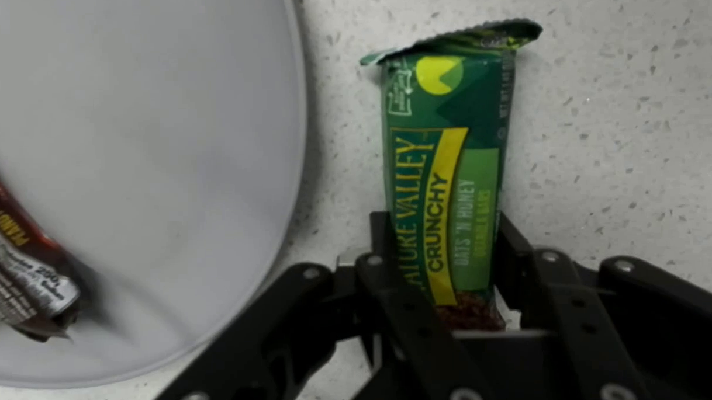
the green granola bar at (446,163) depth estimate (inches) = 5
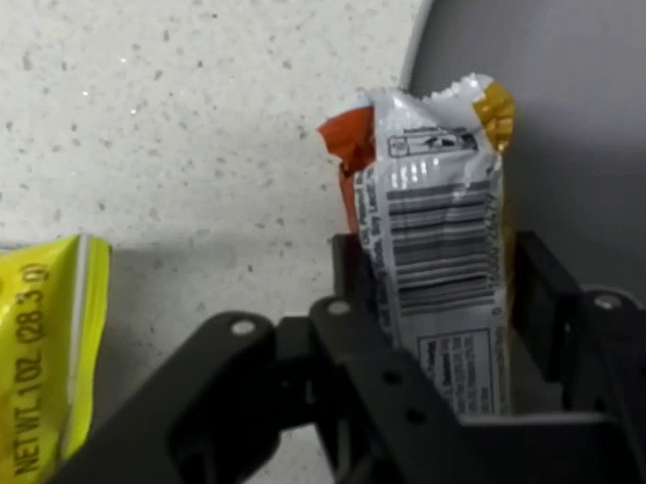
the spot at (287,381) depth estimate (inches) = 5
